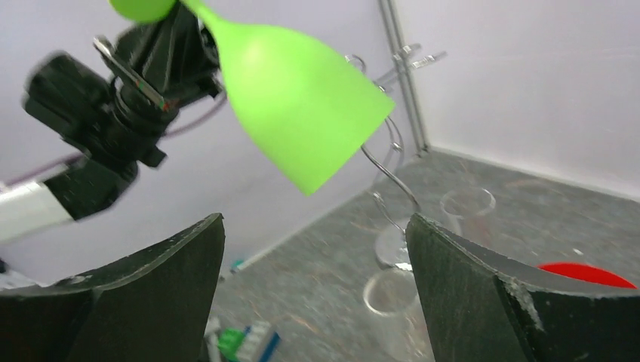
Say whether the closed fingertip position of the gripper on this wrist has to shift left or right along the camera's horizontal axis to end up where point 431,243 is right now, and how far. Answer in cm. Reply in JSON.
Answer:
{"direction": "right", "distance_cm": 4.2}

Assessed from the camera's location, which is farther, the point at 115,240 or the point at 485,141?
the point at 485,141

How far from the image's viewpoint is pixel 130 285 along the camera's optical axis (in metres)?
0.073

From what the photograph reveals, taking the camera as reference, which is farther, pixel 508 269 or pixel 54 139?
pixel 54 139

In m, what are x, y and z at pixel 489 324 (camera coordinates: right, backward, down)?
(0.041, -0.077, 0.034)

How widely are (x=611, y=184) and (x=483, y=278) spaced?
0.678 meters

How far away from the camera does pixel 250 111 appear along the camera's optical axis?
0.184 meters

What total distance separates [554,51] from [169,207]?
0.820 meters

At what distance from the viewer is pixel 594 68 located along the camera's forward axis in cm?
51.5

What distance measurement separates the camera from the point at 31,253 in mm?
659

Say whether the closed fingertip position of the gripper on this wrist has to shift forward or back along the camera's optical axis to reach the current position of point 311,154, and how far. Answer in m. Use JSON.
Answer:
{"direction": "forward", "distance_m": 0.029}

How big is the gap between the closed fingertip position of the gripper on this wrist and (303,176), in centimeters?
4.3

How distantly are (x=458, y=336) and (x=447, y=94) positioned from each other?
81.9cm

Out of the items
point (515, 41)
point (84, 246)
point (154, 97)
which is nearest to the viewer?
point (154, 97)

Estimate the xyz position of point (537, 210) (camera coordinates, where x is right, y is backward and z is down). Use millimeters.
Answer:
(394, -581, 52)

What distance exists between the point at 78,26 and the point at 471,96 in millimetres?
808

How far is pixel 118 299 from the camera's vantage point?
2.73 inches

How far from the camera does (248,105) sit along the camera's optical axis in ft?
0.599

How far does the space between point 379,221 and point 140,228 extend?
538 mm

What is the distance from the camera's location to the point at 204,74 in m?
0.316

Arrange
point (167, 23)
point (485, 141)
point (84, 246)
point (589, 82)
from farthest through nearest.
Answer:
point (485, 141) → point (84, 246) → point (589, 82) → point (167, 23)

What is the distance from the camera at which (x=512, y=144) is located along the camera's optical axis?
0.717m

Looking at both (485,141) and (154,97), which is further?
(485,141)

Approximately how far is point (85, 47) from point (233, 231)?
0.489 meters

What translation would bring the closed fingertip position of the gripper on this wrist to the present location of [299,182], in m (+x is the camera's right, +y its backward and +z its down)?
(-0.010, -0.043, -0.016)

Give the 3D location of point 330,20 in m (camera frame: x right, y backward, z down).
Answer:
(0.030, -0.782, -0.389)

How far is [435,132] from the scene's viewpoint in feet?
3.028
